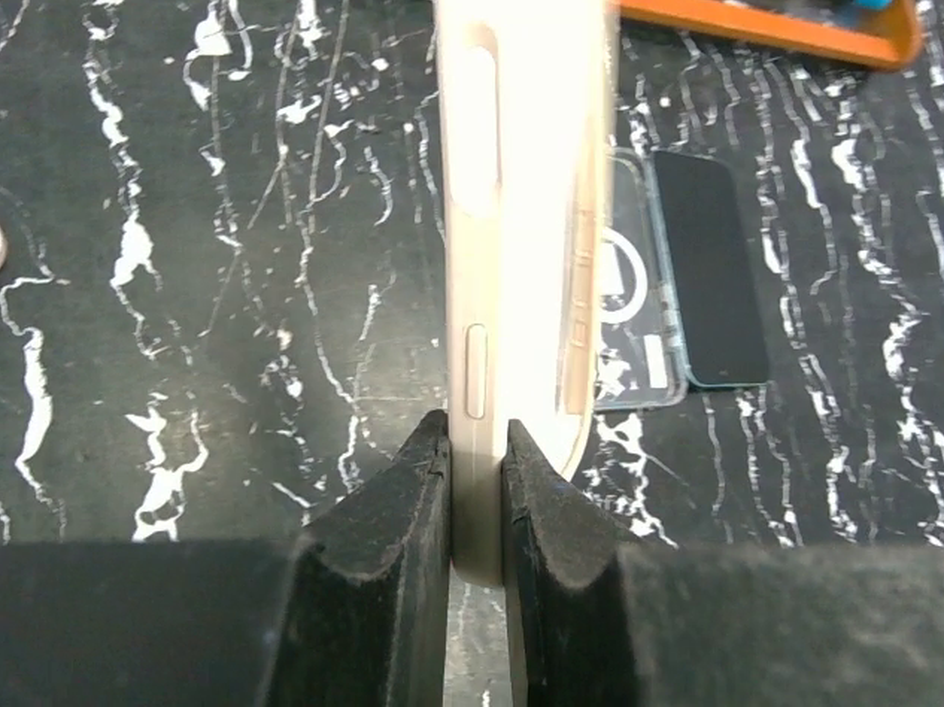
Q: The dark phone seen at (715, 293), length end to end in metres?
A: 0.146 meters.
